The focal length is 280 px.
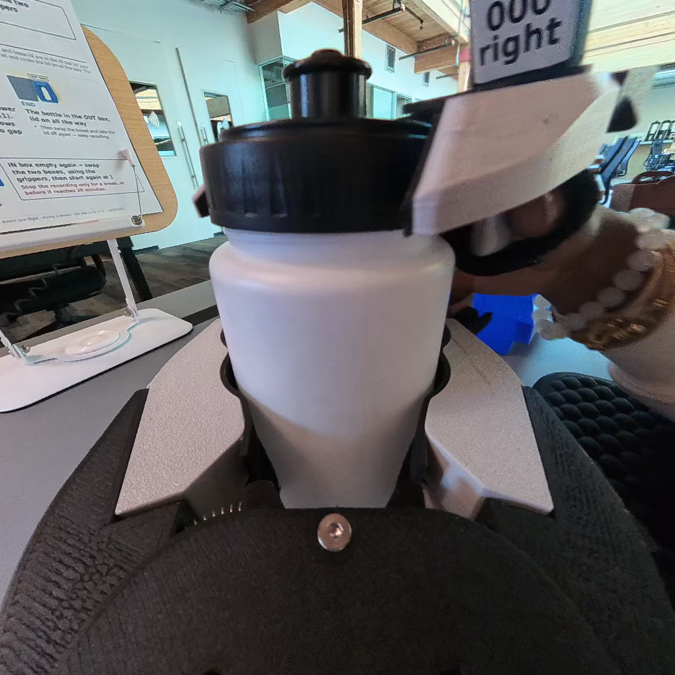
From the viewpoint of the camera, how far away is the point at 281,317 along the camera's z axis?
0.062 meters

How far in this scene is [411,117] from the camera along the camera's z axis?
0.123m

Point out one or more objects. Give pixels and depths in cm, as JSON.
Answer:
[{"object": "sign stand", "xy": [73, 146], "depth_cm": 33.2}, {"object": "white bottle", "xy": [330, 328], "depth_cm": 6.1}]

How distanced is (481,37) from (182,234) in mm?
5165

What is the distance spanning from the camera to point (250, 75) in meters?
4.622

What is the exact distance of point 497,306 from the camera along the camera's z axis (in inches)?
12.94

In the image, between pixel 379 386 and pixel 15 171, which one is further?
pixel 15 171

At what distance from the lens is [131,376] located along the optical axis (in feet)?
1.134

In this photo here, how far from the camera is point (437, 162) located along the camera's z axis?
43mm

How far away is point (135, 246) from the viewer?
4027 mm

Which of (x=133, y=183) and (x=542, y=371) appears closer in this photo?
(x=542, y=371)

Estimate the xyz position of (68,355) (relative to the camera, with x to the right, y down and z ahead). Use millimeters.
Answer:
(-359, 24, 377)

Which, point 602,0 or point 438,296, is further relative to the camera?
point 602,0

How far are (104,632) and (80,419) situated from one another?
0.338 metres

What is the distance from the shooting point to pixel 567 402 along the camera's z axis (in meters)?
0.247

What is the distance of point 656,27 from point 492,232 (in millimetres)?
7630

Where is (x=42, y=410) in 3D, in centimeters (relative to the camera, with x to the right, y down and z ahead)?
(-31.3, 7.8, 30.1)

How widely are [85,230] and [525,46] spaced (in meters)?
0.427
